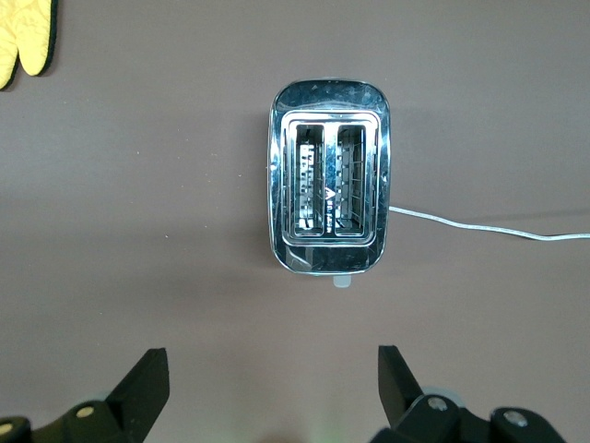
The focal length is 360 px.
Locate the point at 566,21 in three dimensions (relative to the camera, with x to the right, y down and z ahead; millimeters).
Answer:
(448, -335, 591)

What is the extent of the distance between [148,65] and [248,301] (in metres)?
0.446

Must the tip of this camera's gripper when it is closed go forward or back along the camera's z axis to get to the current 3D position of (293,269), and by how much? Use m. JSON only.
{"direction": "forward", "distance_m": 0.299}

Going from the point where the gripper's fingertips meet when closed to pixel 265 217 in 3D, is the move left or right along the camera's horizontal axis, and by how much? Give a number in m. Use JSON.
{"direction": "left", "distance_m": 0.045}

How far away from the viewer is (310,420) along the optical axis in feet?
2.265

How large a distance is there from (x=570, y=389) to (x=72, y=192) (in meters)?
1.001

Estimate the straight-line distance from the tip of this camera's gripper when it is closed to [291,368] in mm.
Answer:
556

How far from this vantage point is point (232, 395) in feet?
2.242

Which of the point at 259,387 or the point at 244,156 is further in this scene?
the point at 259,387

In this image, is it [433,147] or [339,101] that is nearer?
[339,101]

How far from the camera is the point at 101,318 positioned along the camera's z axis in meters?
0.663

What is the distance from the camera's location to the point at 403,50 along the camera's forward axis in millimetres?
598

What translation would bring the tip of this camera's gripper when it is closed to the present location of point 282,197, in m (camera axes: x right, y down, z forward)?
(-0.008, -0.092, 0.286)

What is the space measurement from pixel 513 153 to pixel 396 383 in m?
0.632

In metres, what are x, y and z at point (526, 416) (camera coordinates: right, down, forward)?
(0.062, 0.052, 0.095)

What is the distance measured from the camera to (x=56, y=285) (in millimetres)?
655

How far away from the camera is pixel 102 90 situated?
0.608 metres

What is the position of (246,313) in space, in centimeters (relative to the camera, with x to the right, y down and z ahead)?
(-9.4, 16.7, 66.2)

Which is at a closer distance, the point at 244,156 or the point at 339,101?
the point at 339,101

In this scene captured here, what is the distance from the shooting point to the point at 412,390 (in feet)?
0.378

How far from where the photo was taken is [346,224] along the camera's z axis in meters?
0.523

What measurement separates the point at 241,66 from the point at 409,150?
323mm

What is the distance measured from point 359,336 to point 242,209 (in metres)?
0.321

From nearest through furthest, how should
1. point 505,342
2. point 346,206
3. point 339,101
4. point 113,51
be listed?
point 339,101 → point 346,206 → point 113,51 → point 505,342

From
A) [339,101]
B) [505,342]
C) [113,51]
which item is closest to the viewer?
[339,101]

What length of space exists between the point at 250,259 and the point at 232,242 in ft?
0.147

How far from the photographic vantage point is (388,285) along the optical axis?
0.654m
